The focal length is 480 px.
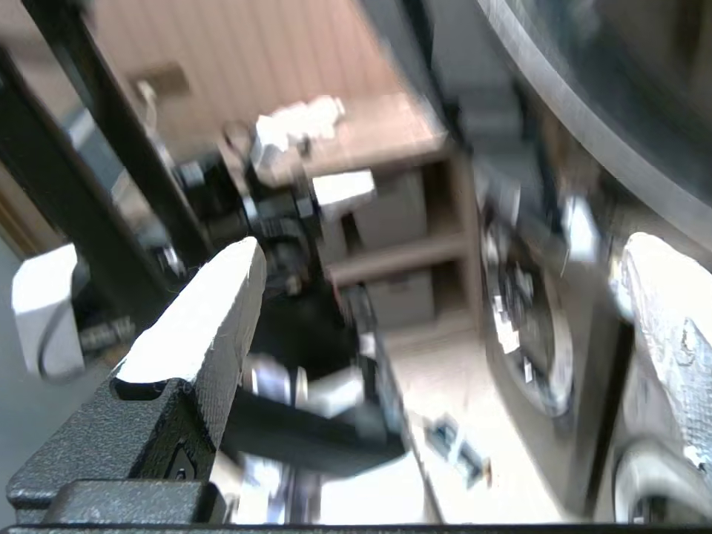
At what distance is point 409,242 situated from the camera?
1.597 meters

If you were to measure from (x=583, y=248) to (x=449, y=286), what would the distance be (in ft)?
4.048

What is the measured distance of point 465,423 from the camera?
1555 millimetres

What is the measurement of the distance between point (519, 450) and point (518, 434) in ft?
0.175

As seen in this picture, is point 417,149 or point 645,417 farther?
point 417,149

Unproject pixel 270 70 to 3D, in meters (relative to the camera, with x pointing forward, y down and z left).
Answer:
(1.691, -0.672, 0.288)

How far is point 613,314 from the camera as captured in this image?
2.541 ft

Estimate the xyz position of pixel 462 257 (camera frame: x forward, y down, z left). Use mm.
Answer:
(1761, -34, -393)

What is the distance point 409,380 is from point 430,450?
298 mm

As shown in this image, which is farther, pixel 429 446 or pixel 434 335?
pixel 434 335

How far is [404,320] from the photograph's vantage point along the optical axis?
186.8 cm

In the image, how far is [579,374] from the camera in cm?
95.2

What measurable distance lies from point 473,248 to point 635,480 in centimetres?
92.8

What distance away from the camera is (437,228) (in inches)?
64.70

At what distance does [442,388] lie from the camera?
5.590 feet

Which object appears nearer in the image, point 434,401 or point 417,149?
point 417,149

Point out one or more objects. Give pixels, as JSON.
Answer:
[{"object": "dryer door", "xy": [670, 185]}]

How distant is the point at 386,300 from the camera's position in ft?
5.815
